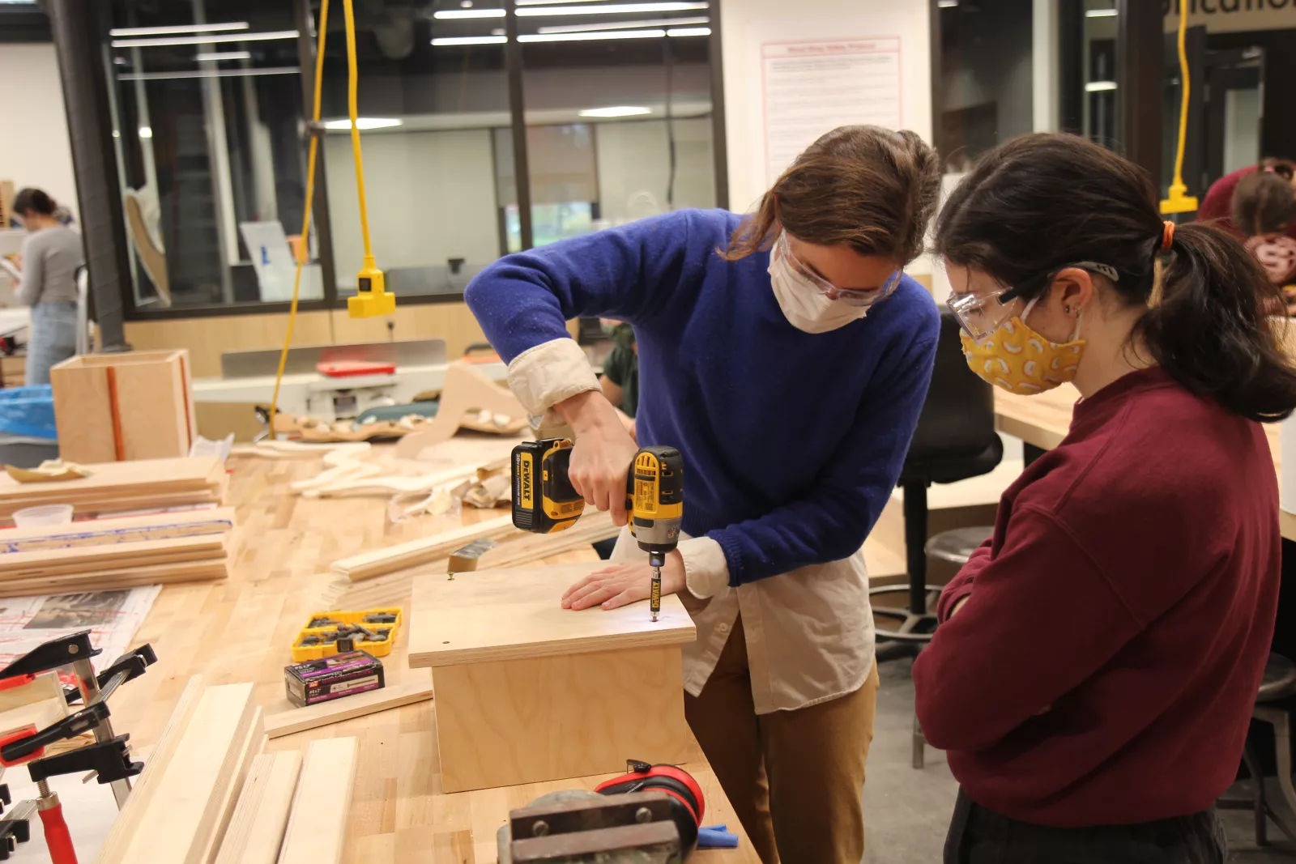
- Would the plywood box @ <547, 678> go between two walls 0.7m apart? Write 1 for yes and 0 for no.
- 1
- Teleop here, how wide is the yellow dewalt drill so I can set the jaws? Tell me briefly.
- 0.2m
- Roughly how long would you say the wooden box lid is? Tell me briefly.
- I'd say 0.3m.
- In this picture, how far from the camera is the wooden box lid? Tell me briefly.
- Estimated at 1.8m.
